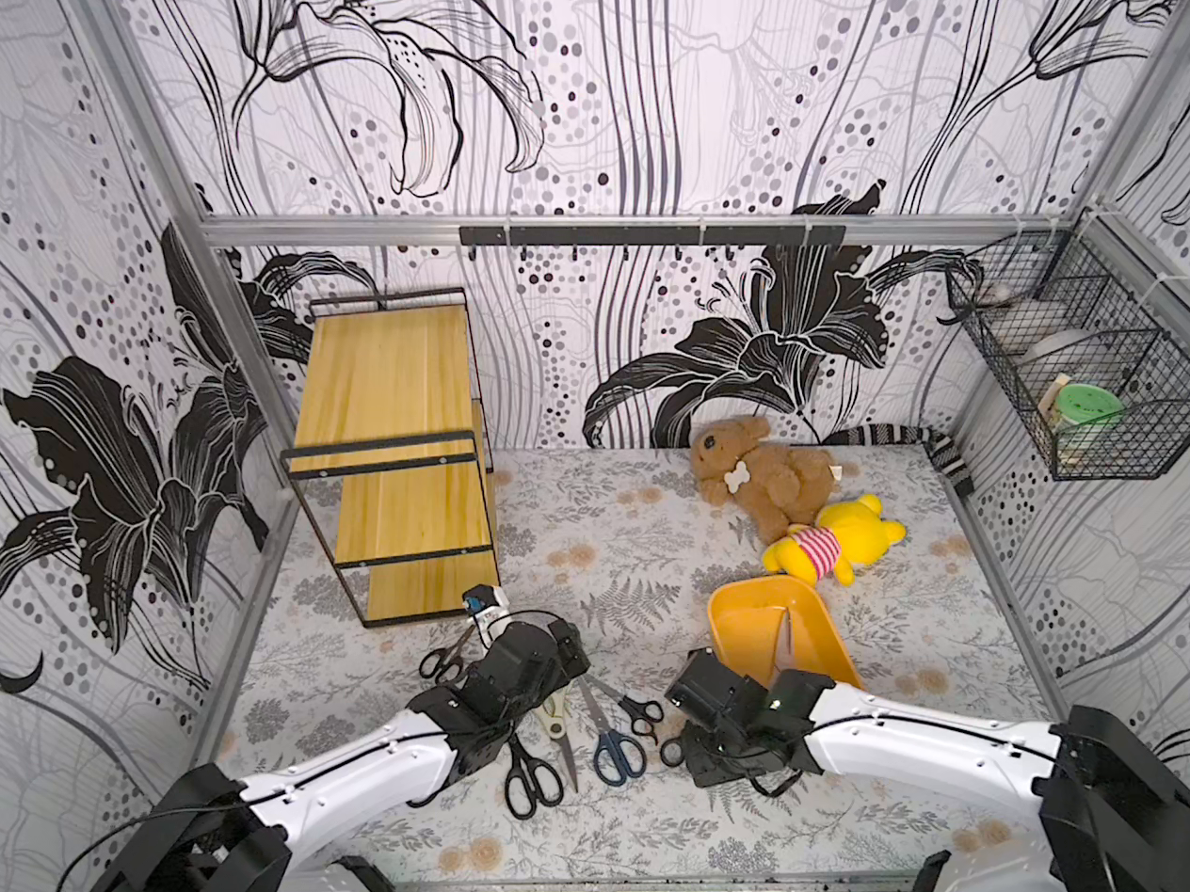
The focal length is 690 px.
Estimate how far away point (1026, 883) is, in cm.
52.9
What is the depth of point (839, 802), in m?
0.85
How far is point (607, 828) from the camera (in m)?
0.83
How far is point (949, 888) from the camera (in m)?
0.62
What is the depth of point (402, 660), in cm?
98.4
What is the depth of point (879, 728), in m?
0.54
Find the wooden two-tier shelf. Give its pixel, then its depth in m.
(397, 485), 0.957 m
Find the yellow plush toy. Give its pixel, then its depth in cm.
(841, 539), 102.5 cm
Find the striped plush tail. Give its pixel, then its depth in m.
(860, 434), 1.238 m
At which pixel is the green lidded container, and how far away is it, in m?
(1080, 411), 0.798 m
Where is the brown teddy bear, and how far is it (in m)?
(779, 489), 1.034 m
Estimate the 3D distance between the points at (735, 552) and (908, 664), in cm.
29.2
